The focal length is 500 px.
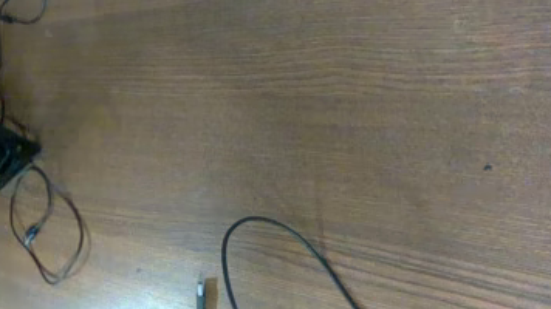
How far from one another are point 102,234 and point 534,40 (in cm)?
48.4

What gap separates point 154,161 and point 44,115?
0.215m

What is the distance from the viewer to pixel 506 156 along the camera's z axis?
41.2cm

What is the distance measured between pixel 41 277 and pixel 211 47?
396mm

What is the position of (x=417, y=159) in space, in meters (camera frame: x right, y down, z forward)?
(0.115, 0.005, 0.441)

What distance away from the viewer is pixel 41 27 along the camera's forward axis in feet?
2.233

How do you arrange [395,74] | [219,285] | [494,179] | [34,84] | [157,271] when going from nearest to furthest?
[494,179]
[395,74]
[219,285]
[157,271]
[34,84]

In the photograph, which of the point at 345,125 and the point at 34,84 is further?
the point at 34,84

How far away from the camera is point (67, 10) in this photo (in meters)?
0.658

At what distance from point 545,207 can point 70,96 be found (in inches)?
21.35

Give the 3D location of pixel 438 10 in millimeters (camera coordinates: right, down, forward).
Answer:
(131, -118, 442)

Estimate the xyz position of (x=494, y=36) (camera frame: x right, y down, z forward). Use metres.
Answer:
(0.167, -0.091, 0.423)

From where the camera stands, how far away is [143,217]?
57.1cm

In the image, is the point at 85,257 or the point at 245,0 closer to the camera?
the point at 245,0

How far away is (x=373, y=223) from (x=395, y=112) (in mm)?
98

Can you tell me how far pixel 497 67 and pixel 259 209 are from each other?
0.238 metres

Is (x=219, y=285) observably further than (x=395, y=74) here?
Yes

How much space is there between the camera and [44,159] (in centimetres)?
66.0

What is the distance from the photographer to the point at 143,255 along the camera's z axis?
568 millimetres

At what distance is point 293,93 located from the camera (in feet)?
1.628

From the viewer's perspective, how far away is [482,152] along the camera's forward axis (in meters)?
0.419

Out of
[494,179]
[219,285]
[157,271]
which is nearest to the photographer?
[494,179]

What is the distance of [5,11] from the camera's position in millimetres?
723
